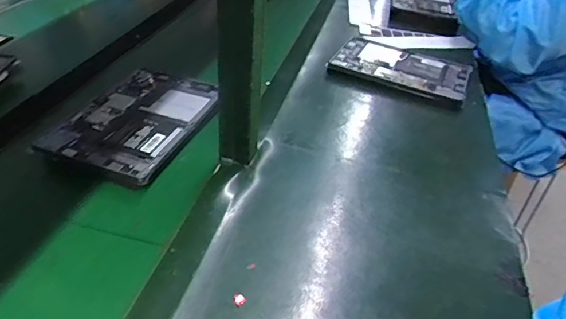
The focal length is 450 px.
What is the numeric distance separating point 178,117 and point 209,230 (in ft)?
0.714

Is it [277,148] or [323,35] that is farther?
[323,35]

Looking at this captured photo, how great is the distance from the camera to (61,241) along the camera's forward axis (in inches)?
19.63

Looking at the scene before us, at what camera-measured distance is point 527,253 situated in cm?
149.4

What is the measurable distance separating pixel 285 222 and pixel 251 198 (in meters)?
0.056

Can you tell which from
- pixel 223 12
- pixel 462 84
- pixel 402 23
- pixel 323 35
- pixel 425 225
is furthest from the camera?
pixel 402 23

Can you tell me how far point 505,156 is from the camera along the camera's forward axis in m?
1.066

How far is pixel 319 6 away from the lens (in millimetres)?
1141

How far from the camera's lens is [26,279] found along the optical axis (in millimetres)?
461

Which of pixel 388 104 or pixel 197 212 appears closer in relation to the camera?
pixel 197 212

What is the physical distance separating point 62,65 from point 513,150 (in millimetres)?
1473

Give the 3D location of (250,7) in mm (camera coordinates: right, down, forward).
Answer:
(-35, -160, 473)

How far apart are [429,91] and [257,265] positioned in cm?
50.2

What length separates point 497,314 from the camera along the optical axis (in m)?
0.474

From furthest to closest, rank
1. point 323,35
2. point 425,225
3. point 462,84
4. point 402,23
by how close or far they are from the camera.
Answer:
1. point 402,23
2. point 323,35
3. point 462,84
4. point 425,225

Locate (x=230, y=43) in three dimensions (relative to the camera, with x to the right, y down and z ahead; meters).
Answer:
(-0.059, -0.131, 0.505)

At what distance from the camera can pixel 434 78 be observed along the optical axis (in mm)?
860

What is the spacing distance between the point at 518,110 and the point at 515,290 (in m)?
0.673

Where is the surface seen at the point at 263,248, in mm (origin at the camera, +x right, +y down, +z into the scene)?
(-22, 100, 507)

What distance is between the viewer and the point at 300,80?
2.741ft

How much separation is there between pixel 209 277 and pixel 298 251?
4.21 inches

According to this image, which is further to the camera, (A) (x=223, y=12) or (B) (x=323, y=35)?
(B) (x=323, y=35)

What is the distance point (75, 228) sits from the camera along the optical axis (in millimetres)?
512
